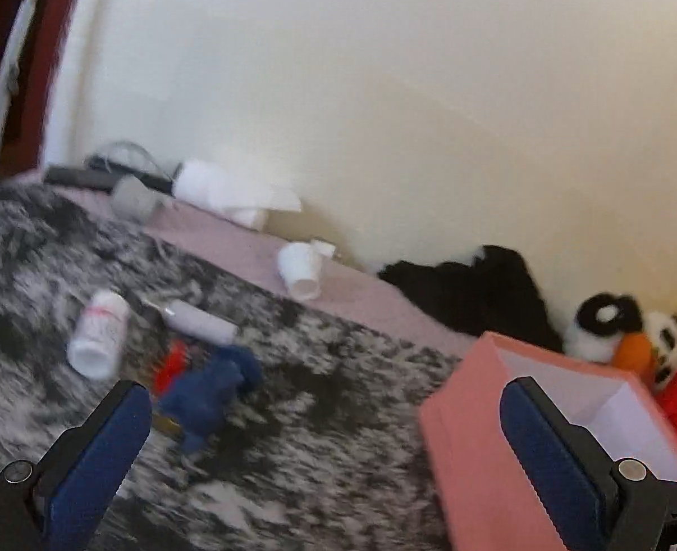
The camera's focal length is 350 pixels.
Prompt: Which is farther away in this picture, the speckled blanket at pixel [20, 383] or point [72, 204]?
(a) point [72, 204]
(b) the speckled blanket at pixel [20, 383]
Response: (a)

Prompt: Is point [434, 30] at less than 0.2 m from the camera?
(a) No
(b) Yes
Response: (a)

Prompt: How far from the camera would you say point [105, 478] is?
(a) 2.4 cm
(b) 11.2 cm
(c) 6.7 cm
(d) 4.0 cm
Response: (c)

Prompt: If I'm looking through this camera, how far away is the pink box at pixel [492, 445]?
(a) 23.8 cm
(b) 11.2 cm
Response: (a)

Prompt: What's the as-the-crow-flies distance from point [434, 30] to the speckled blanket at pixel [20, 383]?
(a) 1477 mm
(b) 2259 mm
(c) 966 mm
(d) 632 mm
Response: (d)

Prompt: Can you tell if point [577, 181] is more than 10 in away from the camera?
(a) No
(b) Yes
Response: (b)

